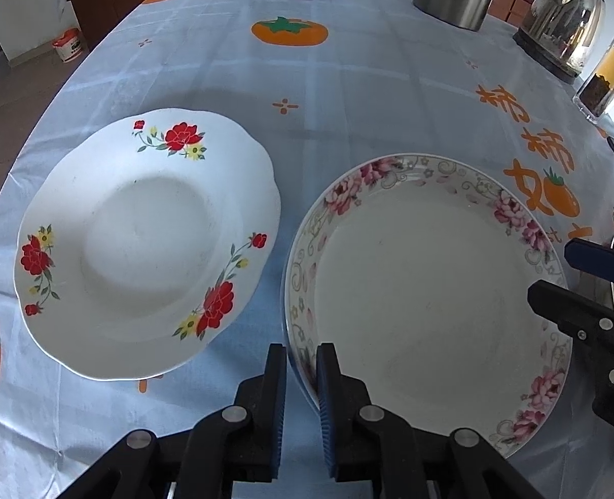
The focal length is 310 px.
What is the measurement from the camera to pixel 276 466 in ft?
0.211

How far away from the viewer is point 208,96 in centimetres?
24.1

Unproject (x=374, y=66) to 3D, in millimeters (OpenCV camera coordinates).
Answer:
(71, -191, 279)

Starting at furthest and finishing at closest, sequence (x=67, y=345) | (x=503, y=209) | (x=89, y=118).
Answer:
1. (x=89, y=118)
2. (x=503, y=209)
3. (x=67, y=345)

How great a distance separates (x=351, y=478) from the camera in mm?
62

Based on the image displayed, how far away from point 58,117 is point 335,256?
326 millimetres

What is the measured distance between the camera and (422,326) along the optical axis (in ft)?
0.515

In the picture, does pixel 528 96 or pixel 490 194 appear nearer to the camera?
pixel 490 194

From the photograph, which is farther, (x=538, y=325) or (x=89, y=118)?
(x=89, y=118)

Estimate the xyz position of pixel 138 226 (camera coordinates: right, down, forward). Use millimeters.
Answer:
(-109, -16, 181)

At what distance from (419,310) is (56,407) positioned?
0.753ft

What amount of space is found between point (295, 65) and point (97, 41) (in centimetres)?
276.9

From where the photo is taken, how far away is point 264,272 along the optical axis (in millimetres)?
175

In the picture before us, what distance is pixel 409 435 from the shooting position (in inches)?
2.55

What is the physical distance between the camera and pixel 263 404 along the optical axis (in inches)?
3.17

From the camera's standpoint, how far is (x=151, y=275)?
16.8 cm

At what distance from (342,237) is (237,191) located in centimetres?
6.8

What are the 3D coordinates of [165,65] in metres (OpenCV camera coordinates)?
(-0.149, -0.201, 0.266)

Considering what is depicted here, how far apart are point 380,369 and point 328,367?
0.059 metres

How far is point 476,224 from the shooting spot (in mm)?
180

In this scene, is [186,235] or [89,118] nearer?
[186,235]

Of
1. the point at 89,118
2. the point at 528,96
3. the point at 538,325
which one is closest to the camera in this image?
the point at 538,325

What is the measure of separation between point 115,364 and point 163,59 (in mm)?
313
